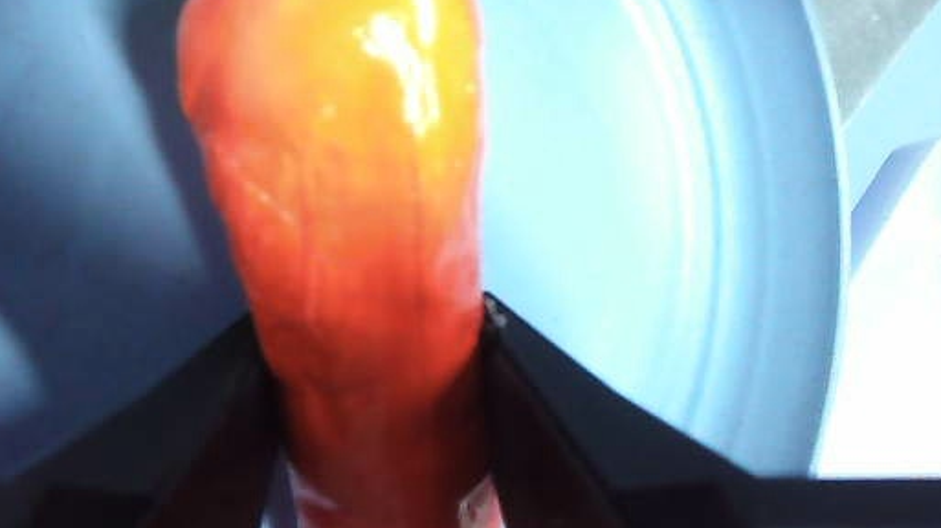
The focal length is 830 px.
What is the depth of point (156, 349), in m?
0.141
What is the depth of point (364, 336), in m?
0.102
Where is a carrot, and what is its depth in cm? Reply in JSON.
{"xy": [340, 171], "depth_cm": 9.3}
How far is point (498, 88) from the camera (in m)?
0.172
